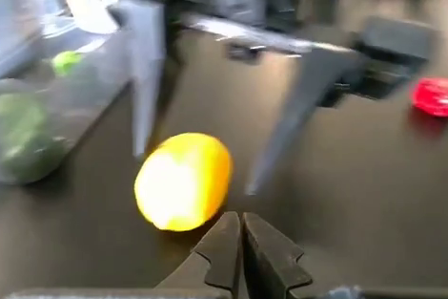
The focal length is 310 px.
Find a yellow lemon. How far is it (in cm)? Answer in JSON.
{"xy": [181, 184], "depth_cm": 15.5}
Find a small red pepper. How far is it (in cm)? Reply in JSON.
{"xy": [439, 96], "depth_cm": 24.7}
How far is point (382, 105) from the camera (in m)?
0.270
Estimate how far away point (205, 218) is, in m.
0.166
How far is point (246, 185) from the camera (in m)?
0.210
